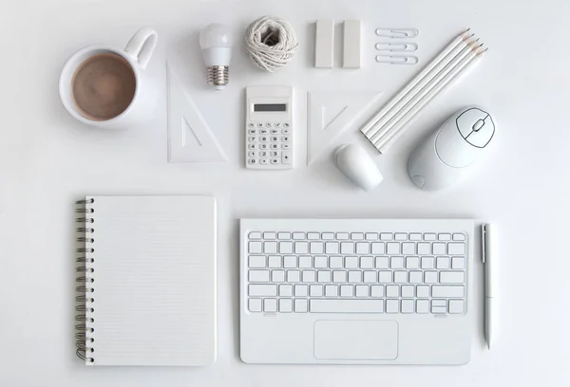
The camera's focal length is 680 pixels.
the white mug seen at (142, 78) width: 100 millimeters
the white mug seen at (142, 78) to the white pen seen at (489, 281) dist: 468 millimeters
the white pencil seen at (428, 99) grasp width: 8 millimeters
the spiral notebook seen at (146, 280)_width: 162 millimeters
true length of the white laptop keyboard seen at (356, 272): 259 millimeters
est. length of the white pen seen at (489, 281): 147 millimeters
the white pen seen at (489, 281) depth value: 807 millimeters
